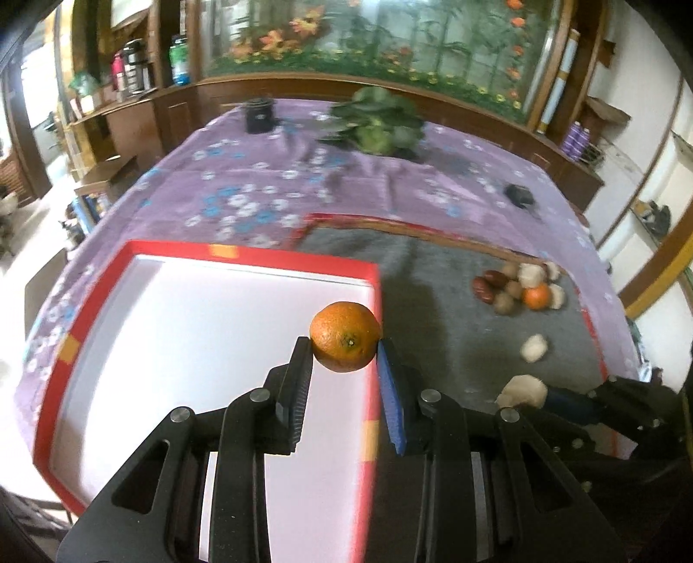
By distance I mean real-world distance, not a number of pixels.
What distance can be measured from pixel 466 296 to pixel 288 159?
0.319 meters

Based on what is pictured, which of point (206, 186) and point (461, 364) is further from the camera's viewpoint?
point (206, 186)

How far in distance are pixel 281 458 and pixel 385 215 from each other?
265 millimetres

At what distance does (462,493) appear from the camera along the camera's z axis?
1.59 inches

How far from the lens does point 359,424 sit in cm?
15.9

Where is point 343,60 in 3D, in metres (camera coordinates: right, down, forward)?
(0.001, -1.052, 0.942)

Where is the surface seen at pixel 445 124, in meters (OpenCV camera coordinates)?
(0.521, -0.808, 1.114)

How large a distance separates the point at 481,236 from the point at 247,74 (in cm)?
133.9

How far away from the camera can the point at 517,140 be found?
1.079 meters

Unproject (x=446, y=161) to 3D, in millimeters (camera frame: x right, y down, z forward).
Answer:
(197, -232, 445)

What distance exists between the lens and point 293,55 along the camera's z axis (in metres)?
0.912

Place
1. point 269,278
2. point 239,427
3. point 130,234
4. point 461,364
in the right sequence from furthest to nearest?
point 130,234
point 269,278
point 461,364
point 239,427

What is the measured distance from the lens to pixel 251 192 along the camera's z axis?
0.317 meters

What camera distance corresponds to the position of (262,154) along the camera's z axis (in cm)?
38.2

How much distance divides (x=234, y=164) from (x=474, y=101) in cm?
129.9

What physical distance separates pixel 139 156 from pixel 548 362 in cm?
183.9

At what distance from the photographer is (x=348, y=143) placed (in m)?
0.423

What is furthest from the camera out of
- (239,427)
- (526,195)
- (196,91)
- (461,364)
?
(196,91)

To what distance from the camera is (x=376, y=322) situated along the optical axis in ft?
0.403

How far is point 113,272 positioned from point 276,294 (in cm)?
18.1

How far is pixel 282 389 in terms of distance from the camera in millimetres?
82

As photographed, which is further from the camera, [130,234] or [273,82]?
[273,82]

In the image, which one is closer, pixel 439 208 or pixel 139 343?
pixel 139 343
